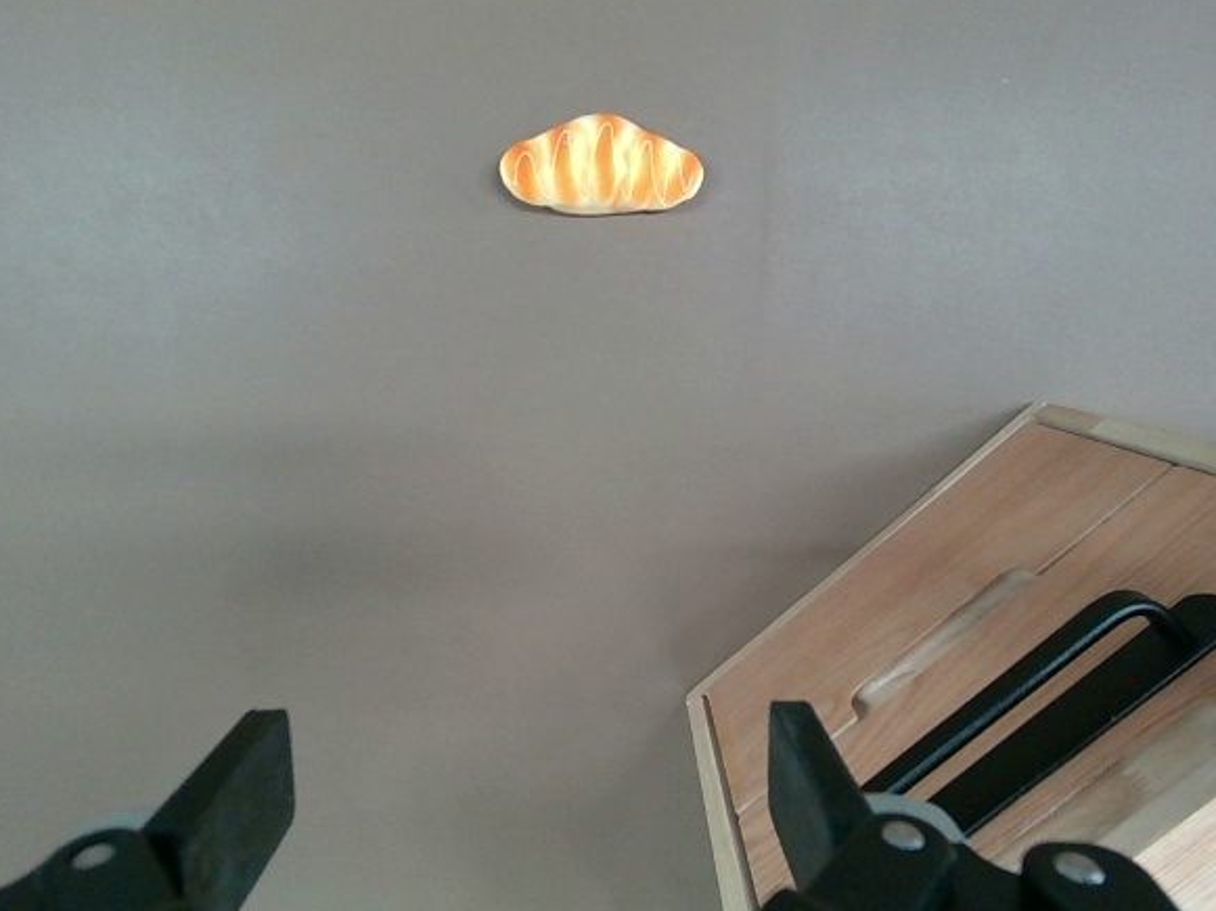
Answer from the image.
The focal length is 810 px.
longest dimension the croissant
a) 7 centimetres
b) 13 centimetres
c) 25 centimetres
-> b
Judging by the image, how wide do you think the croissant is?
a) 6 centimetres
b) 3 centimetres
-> a
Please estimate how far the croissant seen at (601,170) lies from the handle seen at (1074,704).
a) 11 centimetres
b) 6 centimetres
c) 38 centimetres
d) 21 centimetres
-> c
